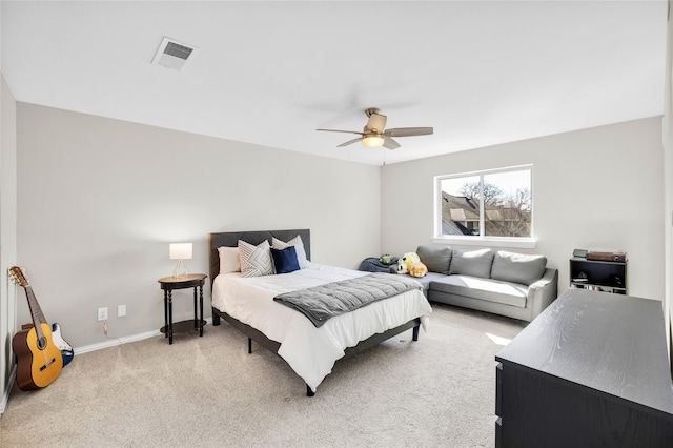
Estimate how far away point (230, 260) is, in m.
3.861
